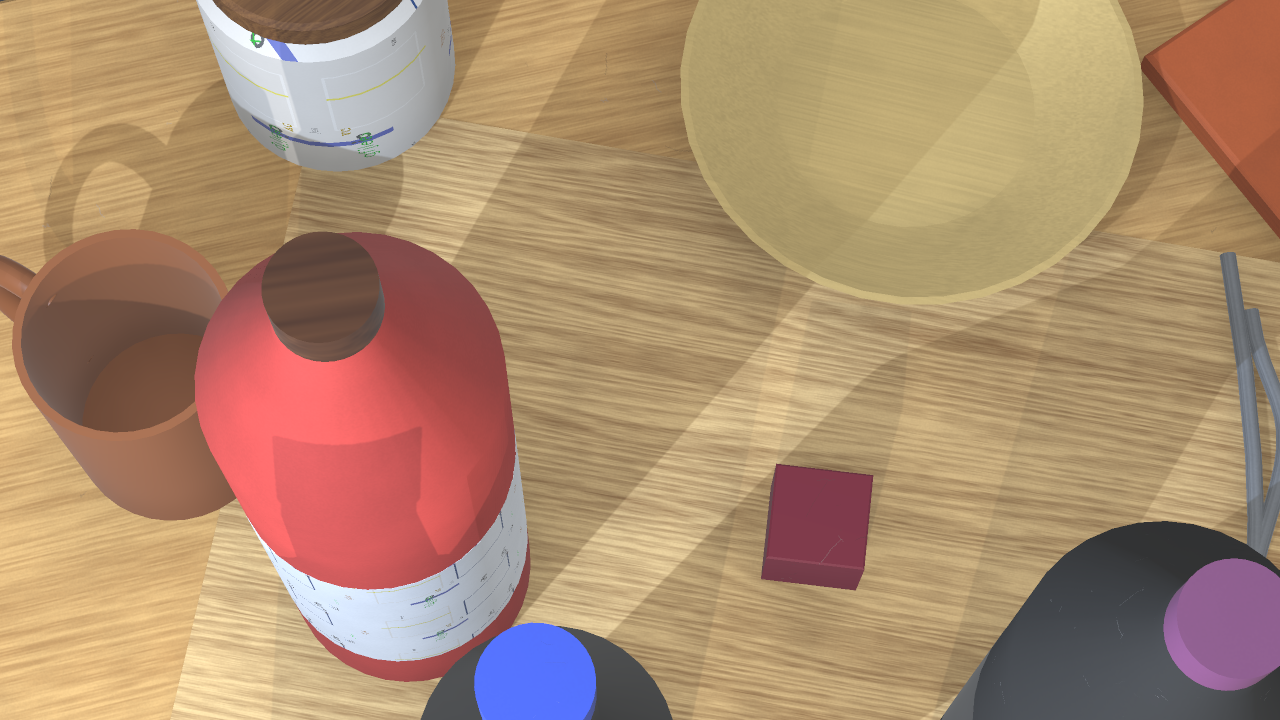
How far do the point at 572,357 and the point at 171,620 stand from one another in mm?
178

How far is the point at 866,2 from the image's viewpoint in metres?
1.02

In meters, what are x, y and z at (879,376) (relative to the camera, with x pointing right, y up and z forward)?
(0.090, -0.006, 0.974)

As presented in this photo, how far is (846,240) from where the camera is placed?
0.98m

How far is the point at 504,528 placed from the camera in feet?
2.69

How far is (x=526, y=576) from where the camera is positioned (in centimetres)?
93.1

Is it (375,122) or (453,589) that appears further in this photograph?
(375,122)

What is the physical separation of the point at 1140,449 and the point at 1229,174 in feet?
0.38

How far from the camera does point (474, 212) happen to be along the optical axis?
99.2 cm

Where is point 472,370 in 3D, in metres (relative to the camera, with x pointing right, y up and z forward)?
(-0.046, -0.003, 0.713)

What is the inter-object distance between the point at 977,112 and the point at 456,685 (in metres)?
0.38

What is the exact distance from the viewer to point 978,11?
3.332 ft

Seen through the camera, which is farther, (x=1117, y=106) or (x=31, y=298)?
(x=1117, y=106)

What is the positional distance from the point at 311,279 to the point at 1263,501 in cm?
44.3

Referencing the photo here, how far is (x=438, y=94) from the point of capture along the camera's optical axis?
981 millimetres

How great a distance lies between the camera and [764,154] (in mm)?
992

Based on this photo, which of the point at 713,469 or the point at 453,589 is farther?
the point at 713,469

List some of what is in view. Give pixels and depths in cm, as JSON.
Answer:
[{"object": "bottle", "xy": [372, 447], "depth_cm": 69.4}, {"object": "block", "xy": [817, 527], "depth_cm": 92.0}]
